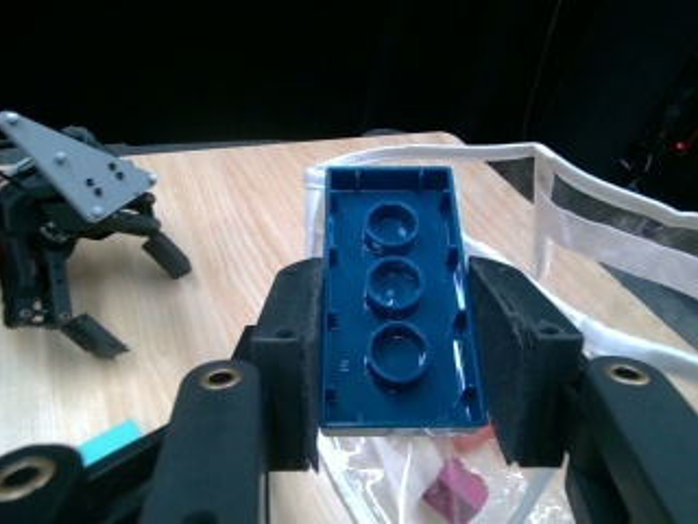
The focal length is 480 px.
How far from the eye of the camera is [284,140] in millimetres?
1630

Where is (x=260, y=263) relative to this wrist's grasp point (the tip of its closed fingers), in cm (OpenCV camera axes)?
(-9.2, -0.6, 32.7)

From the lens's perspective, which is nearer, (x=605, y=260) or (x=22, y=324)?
(x=22, y=324)

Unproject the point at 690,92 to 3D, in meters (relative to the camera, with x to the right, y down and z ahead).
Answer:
(1.243, -0.616, 1.693)

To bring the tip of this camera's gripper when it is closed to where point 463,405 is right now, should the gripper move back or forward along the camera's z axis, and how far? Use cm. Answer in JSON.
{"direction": "back", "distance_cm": 2.7}

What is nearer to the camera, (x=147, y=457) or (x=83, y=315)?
(x=147, y=457)

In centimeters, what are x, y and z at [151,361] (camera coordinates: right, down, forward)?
(-14.3, 7.2, 34.6)

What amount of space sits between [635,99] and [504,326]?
5.371ft

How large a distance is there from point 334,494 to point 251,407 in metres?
0.276

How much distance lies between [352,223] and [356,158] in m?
0.243

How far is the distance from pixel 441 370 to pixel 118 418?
11.42 inches

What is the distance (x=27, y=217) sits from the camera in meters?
0.301

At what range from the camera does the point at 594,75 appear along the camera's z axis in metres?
1.451

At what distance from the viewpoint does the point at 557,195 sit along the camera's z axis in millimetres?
305

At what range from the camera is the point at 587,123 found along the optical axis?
1.512 meters

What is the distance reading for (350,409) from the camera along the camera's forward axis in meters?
0.085

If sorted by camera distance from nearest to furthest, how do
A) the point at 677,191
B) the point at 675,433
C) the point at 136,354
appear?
the point at 675,433 → the point at 136,354 → the point at 677,191

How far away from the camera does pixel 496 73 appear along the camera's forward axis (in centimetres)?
153.2

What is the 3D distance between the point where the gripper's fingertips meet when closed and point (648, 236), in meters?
0.266

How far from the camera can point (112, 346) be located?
0.325m

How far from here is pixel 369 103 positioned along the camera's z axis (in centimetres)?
162.0

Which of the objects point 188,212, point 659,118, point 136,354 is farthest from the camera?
point 659,118

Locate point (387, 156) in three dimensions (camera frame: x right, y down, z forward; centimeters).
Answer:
(2.7, -7.6, 34.0)

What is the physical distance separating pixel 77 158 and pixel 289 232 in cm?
22.2

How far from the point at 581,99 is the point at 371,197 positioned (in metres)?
1.657

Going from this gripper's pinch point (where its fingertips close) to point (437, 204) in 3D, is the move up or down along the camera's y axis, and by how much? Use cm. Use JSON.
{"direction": "up", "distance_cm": 2.0}

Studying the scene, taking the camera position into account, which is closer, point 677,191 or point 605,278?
point 605,278
